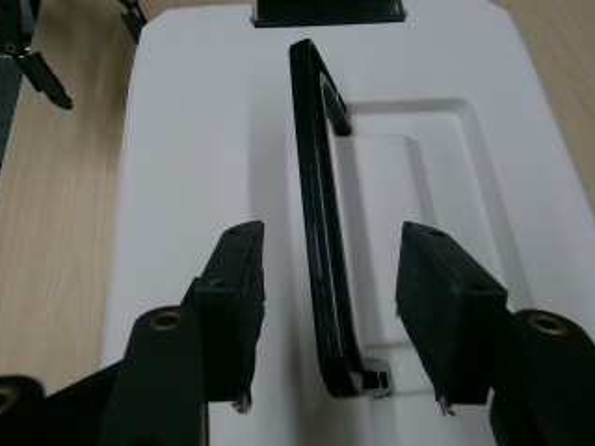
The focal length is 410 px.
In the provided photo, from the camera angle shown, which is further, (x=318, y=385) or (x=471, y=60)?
(x=471, y=60)

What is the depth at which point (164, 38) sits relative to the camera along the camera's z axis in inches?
7.34

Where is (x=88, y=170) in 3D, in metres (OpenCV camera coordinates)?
(-0.163, -0.041, 0.311)

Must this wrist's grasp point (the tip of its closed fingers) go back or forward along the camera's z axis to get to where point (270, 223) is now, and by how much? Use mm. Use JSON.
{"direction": "forward", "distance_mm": 38}

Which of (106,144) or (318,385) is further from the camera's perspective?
(106,144)

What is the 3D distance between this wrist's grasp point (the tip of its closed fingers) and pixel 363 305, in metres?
0.037

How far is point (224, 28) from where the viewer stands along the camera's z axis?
18.9cm

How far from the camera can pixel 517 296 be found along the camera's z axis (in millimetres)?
152

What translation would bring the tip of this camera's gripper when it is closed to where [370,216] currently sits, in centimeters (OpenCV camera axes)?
(2.1, -0.9, 4.2)

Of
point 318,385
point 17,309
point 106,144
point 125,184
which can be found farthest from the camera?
point 106,144

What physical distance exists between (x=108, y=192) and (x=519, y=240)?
0.899ft

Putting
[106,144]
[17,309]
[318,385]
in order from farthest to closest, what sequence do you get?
1. [106,144]
2. [17,309]
3. [318,385]

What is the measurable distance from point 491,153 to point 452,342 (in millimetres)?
122

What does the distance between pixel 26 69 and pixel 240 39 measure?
0.560 feet

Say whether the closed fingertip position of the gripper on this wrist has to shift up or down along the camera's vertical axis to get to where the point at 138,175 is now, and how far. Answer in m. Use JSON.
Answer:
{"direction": "up", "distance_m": 0.025}

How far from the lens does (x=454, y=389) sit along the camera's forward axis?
7.7 centimetres

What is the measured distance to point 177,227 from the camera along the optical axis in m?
0.152

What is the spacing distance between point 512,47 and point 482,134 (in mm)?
54

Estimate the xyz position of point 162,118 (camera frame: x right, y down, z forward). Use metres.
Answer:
(-0.057, -0.045, 0.170)

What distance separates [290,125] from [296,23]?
0.058m

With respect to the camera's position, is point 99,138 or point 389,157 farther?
point 99,138

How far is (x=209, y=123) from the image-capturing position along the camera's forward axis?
0.170m

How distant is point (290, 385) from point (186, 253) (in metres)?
0.058

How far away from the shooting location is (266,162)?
163mm

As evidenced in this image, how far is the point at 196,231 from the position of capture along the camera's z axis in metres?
0.150

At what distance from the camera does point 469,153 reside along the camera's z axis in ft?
0.581

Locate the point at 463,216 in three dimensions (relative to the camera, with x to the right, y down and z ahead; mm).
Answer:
(68, -3, 166)
